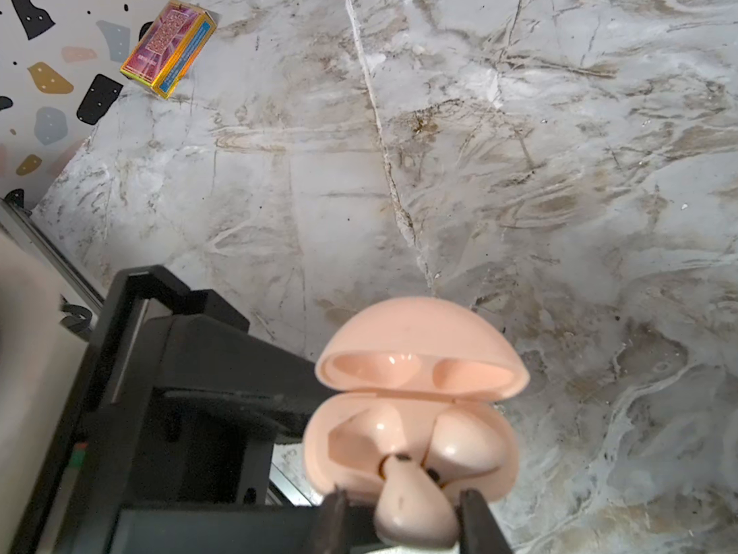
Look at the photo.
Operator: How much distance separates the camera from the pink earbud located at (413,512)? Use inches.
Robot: 3
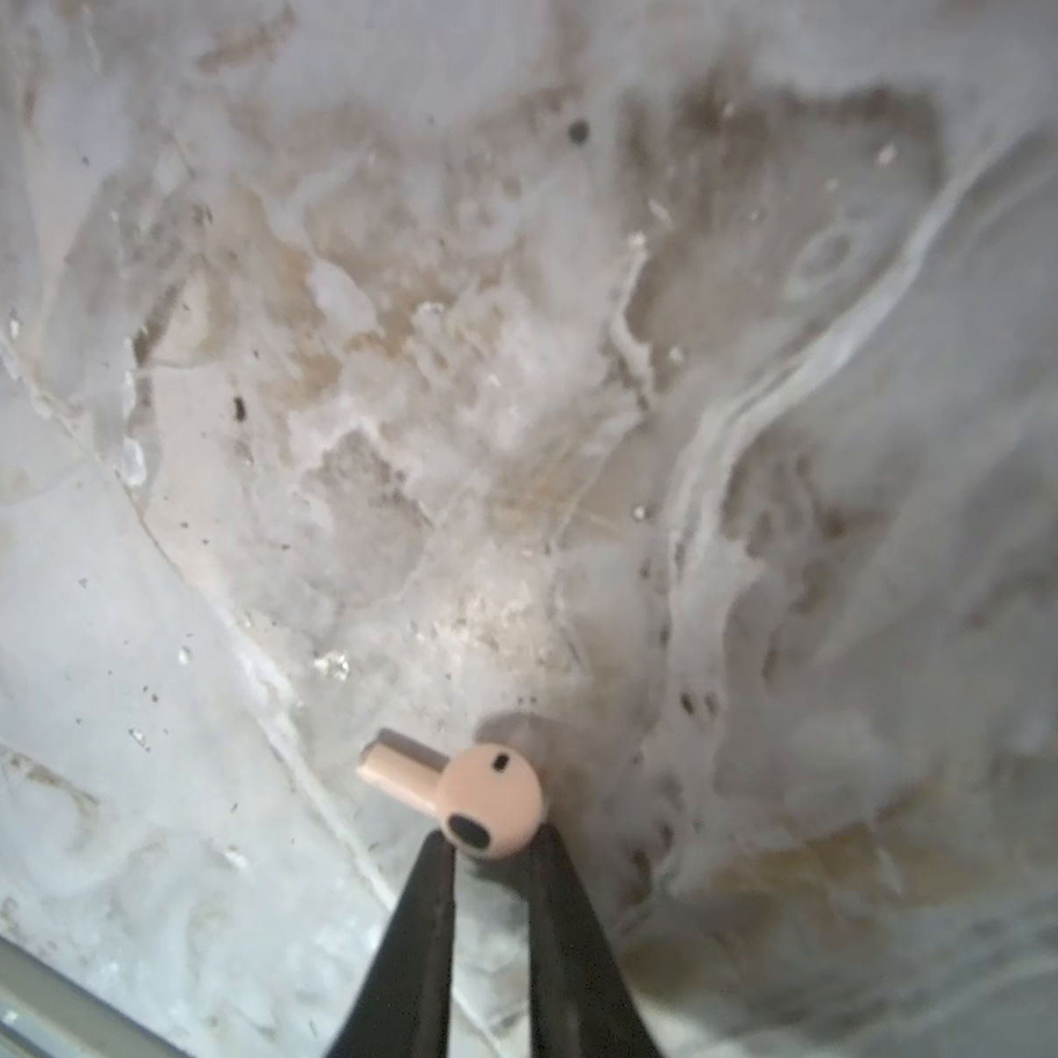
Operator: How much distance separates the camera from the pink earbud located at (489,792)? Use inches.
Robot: 4
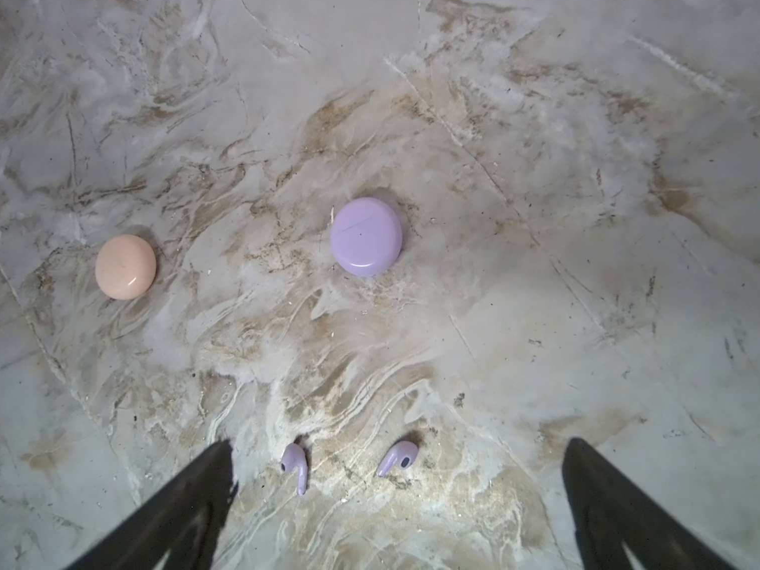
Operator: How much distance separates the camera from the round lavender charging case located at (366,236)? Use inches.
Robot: 9
